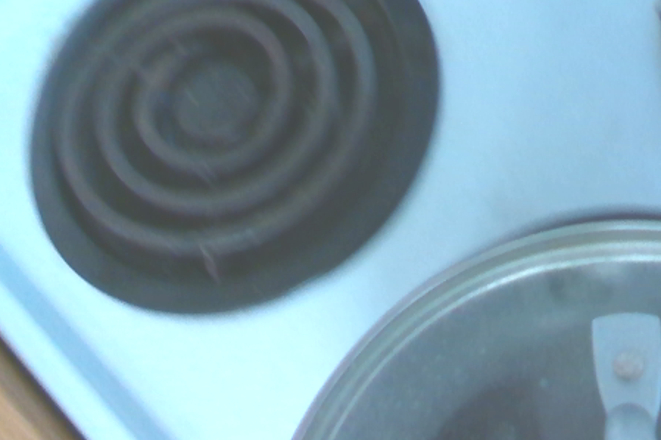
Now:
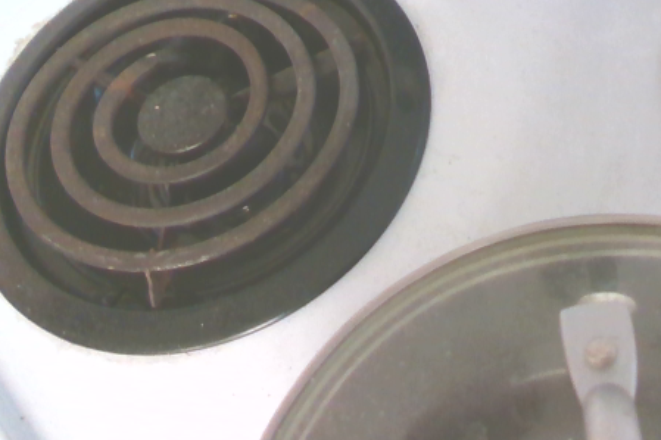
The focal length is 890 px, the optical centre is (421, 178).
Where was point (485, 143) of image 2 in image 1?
[492, 111]
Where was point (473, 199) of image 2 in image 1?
[486, 165]
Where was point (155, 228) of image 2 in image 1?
[206, 213]
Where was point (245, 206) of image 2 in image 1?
[283, 186]
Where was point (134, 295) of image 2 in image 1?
[193, 265]
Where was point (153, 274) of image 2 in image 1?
[209, 250]
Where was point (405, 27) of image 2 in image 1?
[411, 2]
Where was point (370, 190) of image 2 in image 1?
[393, 163]
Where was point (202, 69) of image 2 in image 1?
[227, 55]
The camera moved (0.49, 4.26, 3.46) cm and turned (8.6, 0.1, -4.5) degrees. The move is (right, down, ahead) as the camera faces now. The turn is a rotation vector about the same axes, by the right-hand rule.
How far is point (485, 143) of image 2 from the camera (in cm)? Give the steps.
Same point in image 1: (492, 111)
Lens distortion: small
Without the rotation = (492, 111) rotated by (-8.6, -0.1, 4.5) degrees = (490, 250)
Shift in y = 250 - 143 = 107 px
Pixels from centre = 250 - 178 = 72 px
Depth = (focal length · move down - pixels from centre · move ahead) / shift = (890 · 4.26 - 72 · 3.46) / 107 = (3791.4 - 249.12) / 107 = 3542.28 / 107 = 33.1 cm
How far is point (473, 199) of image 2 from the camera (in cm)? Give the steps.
Same point in image 1: (486, 165)
Lens distortion: small
Without the rotation = (486, 165) rotated by (-8.6, -0.1, 4.5) degrees = (481, 304)
Shift in y = 304 - 199 = 105 px
Pixels from centre = 304 - 178 = 126 px
Depth = (focal length · move down - pixels from centre · move ahead) / shift = (890 · 4.26 - 126 · 3.46) / 105 = (3791.4 - 435.96) / 105 = 3355.44 / 105 = 32.0 cm
